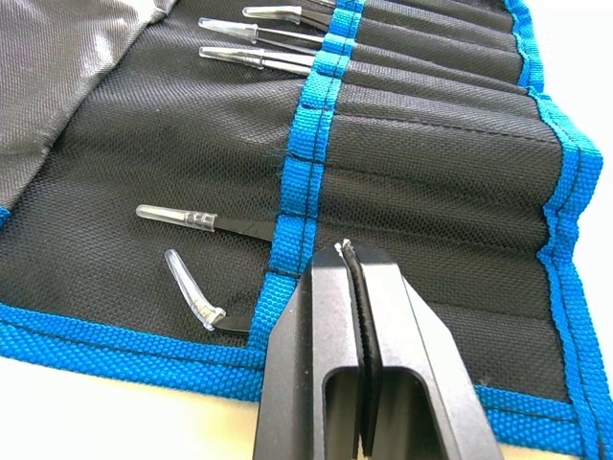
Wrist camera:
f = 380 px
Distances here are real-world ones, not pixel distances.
dist the point at (120,248) to the point at (157,380): 4 cm
the point at (25,103) distance to camera: 12 cm
true distance the point at (226,152) to the point at (179,41): 6 cm
nearest to cam (the point at (179,41)|the point at (189,297)): the point at (189,297)
estimated 3D distance, the point at (189,297) to the point at (25,103): 9 cm
distance from camera to the point at (141,319): 9 cm
viewer distance to the point at (226,152): 11 cm
sensor-to-point at (120,248) distance: 10 cm
